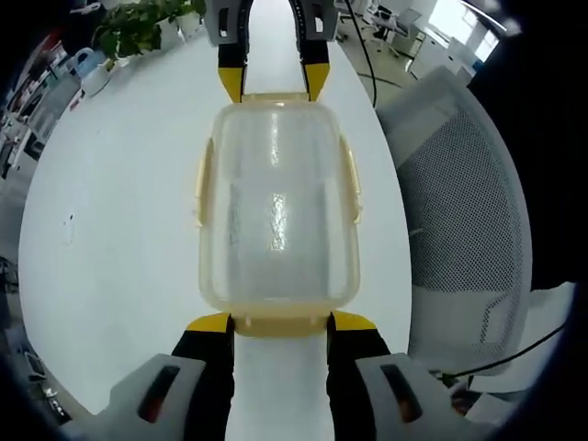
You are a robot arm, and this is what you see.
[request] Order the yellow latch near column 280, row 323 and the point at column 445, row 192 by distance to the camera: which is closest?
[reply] the yellow latch near column 280, row 323
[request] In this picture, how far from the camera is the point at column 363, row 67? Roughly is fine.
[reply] 149 centimeters
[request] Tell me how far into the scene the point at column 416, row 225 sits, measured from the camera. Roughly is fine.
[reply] 25 centimeters
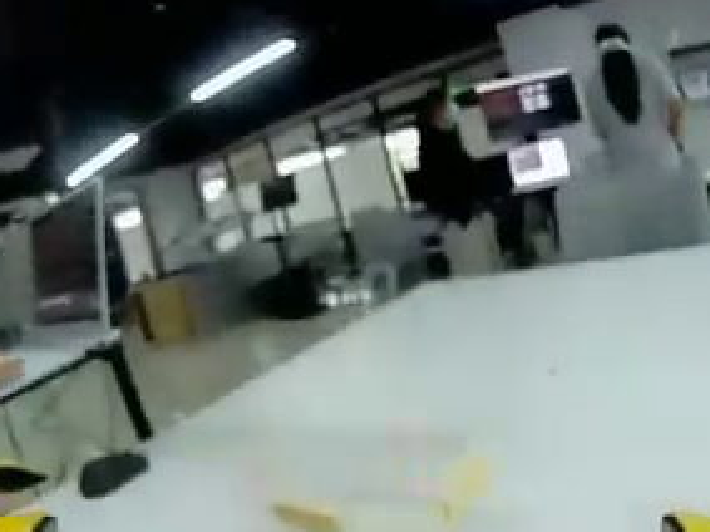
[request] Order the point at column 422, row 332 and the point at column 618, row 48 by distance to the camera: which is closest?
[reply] the point at column 422, row 332
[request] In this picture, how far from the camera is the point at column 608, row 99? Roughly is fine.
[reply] 239 centimeters
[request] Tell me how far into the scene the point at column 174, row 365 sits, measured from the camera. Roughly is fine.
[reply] 414 centimeters
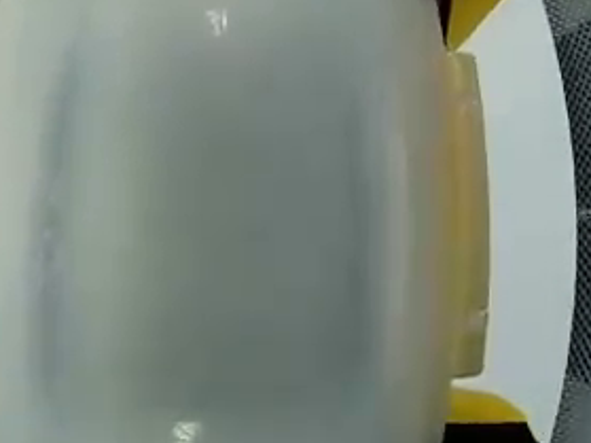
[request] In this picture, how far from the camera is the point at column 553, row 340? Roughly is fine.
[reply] 16 centimeters
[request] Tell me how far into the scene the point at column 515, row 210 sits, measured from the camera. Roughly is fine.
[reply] 16 centimeters
